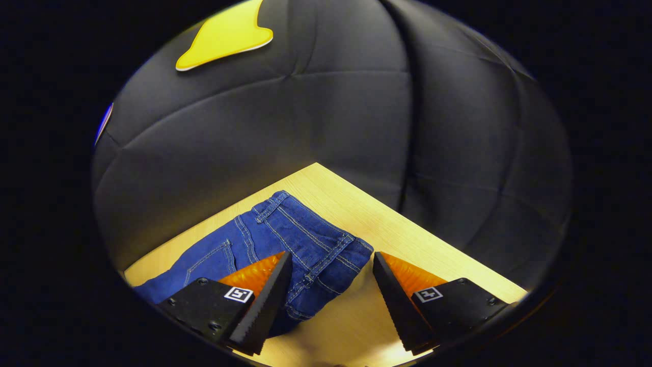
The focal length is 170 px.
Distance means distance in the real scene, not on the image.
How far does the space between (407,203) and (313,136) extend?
36.7 cm

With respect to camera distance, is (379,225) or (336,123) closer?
(379,225)

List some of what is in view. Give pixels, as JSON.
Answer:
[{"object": "jeans", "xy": [285, 239]}]

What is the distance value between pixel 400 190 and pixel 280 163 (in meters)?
0.37

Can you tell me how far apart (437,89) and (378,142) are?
0.772ft

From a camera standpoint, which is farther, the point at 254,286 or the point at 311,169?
the point at 311,169

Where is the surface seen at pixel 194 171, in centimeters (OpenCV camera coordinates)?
(-23.3, -3.3, 21.6)

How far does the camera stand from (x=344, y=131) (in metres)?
0.37

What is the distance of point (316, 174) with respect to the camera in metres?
0.34

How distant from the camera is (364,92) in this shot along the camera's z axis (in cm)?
32.4

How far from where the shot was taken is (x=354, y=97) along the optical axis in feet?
1.05

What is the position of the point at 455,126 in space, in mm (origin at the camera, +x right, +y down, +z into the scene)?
(298, -161, 268)

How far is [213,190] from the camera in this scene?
0.27 meters

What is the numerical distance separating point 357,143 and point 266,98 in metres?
0.26

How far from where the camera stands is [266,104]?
23.2 cm

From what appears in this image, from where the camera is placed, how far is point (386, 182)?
18.31 inches

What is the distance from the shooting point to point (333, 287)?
13.5 centimetres

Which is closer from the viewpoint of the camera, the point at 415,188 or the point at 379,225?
the point at 379,225
